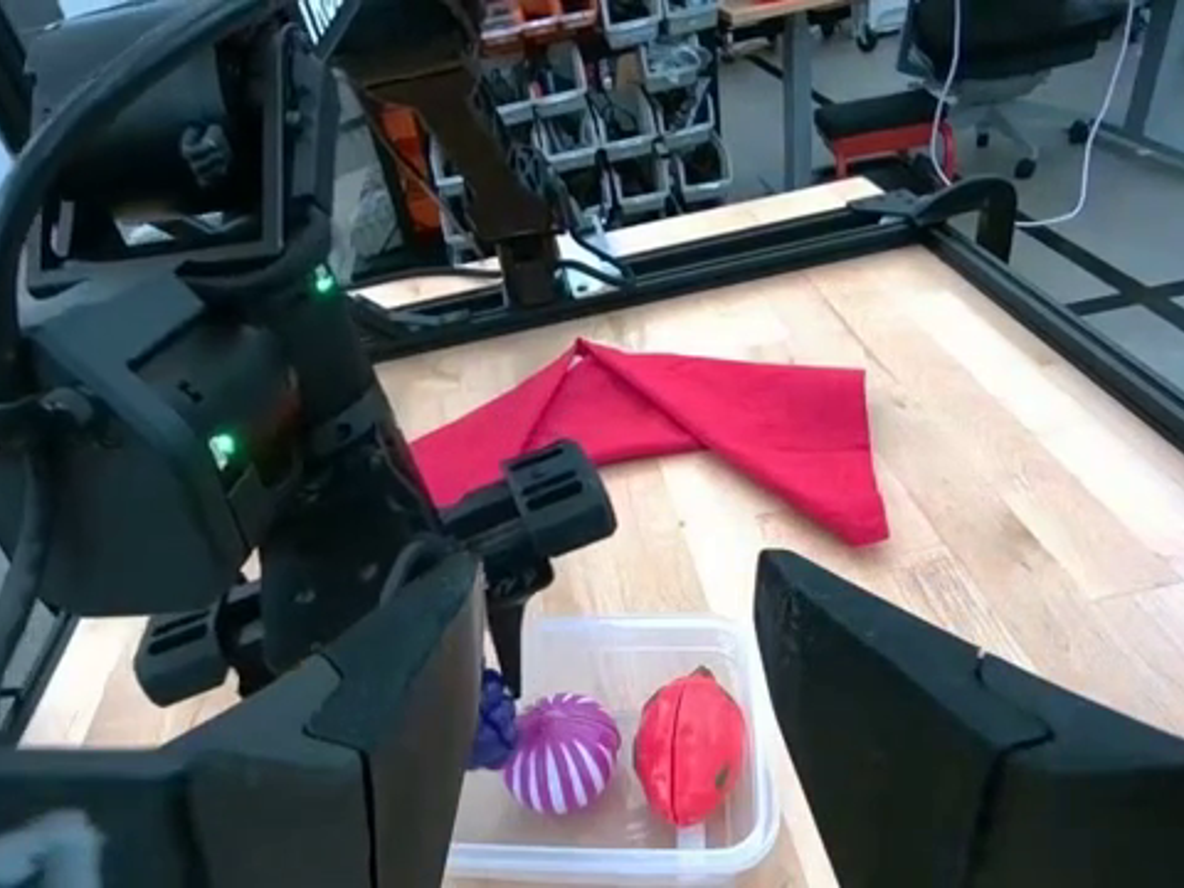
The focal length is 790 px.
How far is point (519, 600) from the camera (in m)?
0.308
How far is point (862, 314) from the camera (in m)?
0.671
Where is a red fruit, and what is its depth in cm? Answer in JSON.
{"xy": [689, 760], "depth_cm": 33.8}
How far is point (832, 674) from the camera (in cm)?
8.1
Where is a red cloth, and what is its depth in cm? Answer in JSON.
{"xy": [640, 405], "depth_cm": 61.1}
